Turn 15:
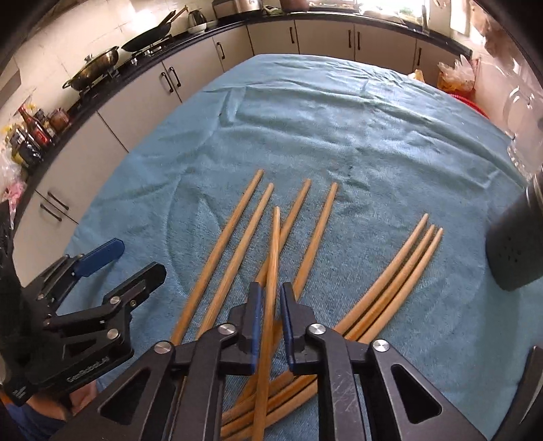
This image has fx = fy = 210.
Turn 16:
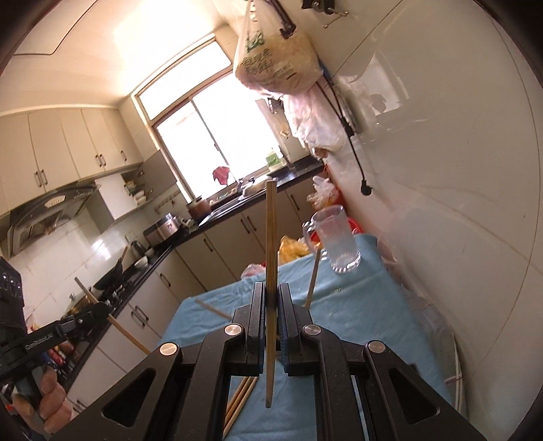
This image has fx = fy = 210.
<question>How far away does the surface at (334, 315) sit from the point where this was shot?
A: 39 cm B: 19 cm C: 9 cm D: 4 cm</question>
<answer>A</answer>
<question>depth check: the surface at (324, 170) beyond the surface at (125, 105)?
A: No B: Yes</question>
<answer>A</answer>
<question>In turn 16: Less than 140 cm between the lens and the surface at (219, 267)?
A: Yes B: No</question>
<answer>B</answer>
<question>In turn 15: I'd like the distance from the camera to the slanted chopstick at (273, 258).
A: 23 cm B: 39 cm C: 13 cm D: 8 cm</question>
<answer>C</answer>
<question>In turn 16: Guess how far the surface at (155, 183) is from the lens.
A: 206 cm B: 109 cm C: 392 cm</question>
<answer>A</answer>
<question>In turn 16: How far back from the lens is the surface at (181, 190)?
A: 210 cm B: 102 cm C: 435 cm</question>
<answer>A</answer>
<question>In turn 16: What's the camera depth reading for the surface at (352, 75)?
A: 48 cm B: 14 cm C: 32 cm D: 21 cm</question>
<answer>C</answer>
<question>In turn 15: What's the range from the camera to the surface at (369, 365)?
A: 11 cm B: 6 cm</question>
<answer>B</answer>
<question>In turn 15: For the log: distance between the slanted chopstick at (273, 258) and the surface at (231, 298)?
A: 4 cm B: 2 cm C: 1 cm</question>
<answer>A</answer>
